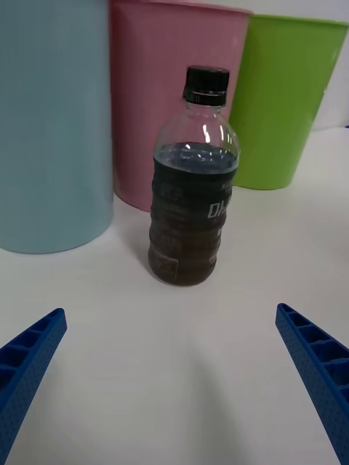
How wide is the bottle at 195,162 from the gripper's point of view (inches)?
Roughly 2.4 in.

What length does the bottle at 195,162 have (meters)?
Roughly 0.179 m.

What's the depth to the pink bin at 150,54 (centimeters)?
Roughly 27.1 cm.

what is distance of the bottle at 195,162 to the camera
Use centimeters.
Roughly 20.5 cm.

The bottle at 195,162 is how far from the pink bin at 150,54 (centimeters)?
Roughly 14.2 cm.

